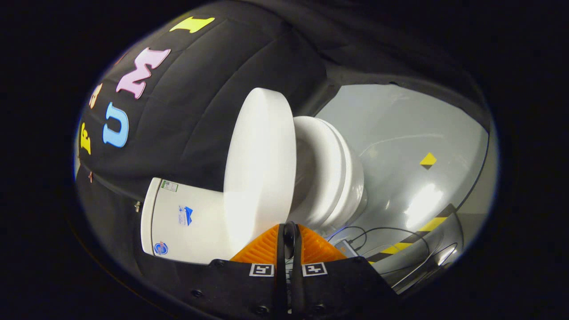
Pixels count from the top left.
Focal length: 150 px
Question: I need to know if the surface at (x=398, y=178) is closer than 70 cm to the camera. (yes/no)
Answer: yes

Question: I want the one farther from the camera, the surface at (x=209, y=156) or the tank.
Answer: the surface at (x=209, y=156)

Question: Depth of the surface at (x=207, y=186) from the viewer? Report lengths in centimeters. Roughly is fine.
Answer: about 97 cm

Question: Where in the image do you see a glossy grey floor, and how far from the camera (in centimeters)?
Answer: (x=400, y=133), 50 cm

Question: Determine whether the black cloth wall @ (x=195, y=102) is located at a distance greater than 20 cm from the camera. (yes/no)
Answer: yes

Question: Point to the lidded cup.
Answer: not in view

